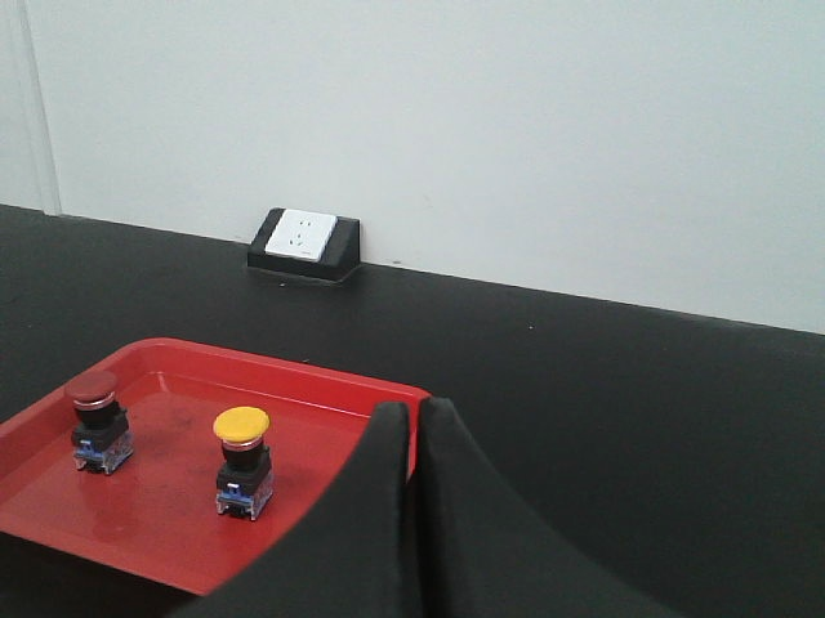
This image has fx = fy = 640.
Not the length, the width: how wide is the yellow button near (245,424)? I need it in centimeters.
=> ~3.9 cm
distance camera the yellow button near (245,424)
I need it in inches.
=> ~18.0 in
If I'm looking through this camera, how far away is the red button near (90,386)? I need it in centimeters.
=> ~49.2 cm
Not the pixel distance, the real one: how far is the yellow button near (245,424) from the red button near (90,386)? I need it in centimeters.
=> ~13.3 cm
